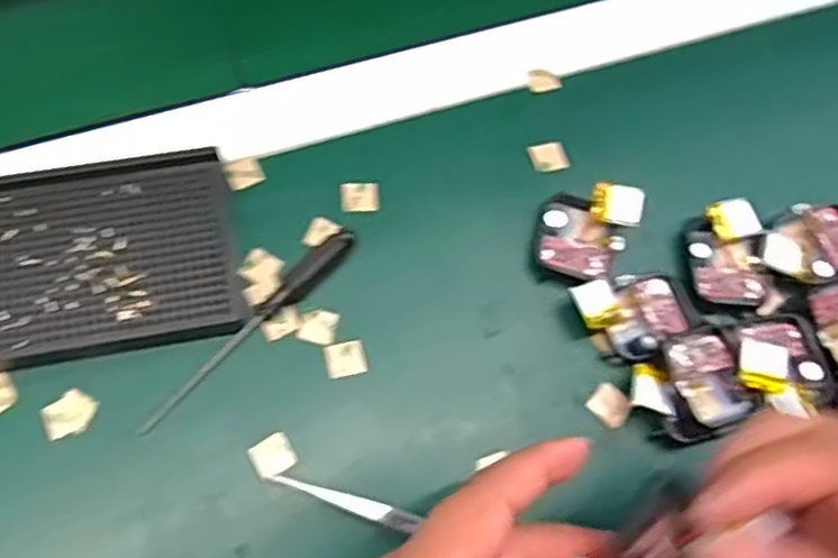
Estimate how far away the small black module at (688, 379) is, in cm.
34.1
